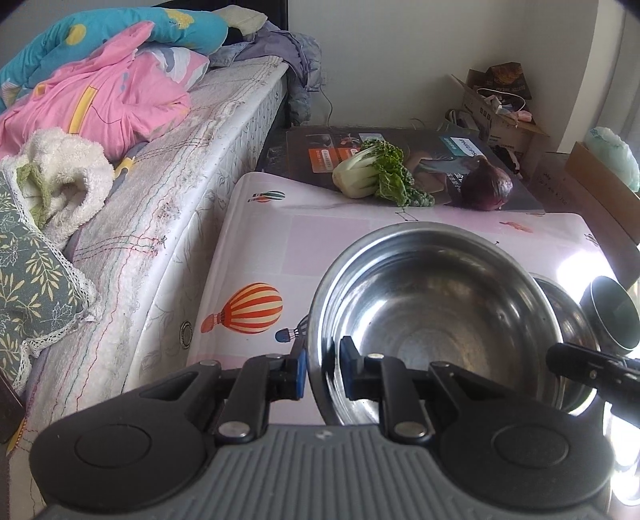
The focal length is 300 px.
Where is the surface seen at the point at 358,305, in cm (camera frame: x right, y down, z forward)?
(2.0, 1.8, 16.5)

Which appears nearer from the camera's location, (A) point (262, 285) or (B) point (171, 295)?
(A) point (262, 285)

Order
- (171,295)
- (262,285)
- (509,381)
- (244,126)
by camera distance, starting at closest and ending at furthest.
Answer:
(509,381)
(262,285)
(171,295)
(244,126)

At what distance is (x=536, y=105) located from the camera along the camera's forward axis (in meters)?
1.066

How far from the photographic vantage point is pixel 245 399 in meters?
0.071

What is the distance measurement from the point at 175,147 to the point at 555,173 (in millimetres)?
1127

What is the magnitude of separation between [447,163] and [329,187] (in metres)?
0.297

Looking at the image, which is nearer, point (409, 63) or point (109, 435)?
point (109, 435)

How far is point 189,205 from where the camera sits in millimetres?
395

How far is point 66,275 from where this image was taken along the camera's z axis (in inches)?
8.95

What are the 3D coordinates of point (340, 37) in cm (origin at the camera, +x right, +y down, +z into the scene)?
(9.5, -123.7, 120.2)

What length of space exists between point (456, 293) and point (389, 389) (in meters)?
0.128

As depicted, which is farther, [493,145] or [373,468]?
[493,145]

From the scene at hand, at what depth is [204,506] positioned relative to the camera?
0.037m

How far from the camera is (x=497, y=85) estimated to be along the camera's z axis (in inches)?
45.85

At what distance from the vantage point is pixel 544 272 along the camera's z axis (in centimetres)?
33.3

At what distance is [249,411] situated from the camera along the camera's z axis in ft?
0.217

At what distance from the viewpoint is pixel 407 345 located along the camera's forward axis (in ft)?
0.558

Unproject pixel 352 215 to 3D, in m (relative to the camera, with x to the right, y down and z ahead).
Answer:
(0.040, -0.076, 0.391)

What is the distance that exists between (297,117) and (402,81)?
63.0 cm

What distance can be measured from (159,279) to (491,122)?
1.566 m

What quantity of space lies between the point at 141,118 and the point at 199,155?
0.596 feet

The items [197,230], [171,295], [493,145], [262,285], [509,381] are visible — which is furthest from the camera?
[493,145]
